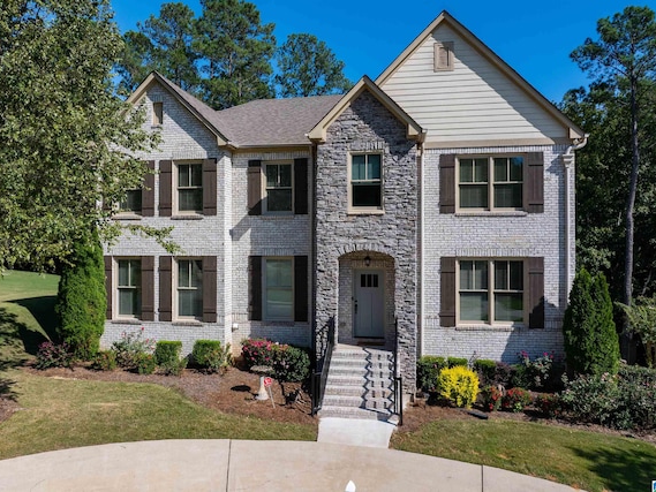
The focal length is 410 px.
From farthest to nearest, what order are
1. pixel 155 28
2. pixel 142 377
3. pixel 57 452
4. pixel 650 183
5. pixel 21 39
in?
pixel 155 28 > pixel 650 183 > pixel 142 377 > pixel 21 39 > pixel 57 452

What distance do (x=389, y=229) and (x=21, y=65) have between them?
9099mm

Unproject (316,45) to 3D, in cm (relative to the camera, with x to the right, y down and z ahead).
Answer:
(-102, -1748, 3574)

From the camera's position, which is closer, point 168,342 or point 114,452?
point 114,452

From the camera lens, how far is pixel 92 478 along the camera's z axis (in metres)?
6.36

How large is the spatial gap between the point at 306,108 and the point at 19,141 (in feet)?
32.3

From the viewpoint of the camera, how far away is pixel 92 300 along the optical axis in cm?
1259

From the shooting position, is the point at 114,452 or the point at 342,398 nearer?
the point at 114,452

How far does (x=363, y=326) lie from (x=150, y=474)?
7292 mm

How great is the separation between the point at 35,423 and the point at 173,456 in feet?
11.4

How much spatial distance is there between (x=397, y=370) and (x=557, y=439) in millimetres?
3481

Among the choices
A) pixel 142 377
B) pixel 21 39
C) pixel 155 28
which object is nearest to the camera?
pixel 21 39

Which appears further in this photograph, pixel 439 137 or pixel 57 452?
pixel 439 137

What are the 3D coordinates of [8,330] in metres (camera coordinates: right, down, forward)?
(-11.12, 2.93, 13.87)

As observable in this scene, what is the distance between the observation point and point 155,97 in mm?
13129

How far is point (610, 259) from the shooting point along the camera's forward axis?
1918 cm

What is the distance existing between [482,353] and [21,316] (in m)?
16.2

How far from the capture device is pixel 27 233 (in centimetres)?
764

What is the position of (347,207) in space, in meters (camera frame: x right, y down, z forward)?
(0.54, -1.06, 11.47)

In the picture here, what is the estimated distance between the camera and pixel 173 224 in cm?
1299

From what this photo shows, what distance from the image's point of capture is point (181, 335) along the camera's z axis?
12.8 meters

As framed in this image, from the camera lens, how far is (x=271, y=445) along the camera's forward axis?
761cm

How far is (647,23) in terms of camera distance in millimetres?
15289
